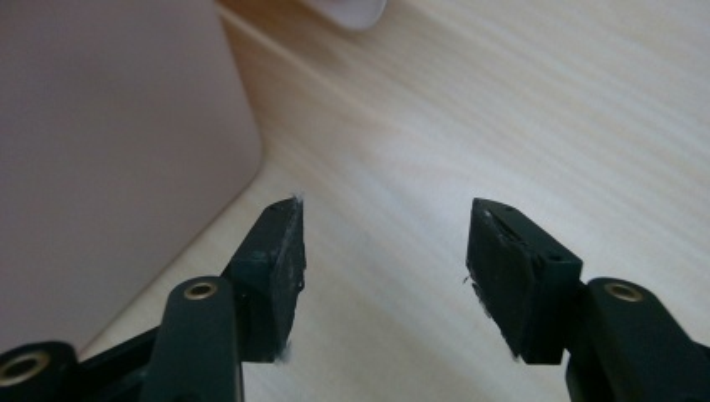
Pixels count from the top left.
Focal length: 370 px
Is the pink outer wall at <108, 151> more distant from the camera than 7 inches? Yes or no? no
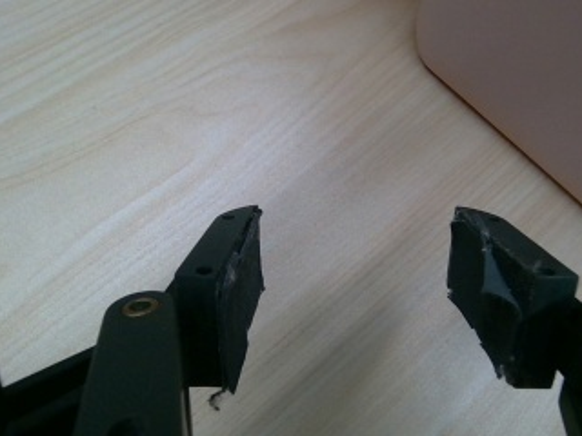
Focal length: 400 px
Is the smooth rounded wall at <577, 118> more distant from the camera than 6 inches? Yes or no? no
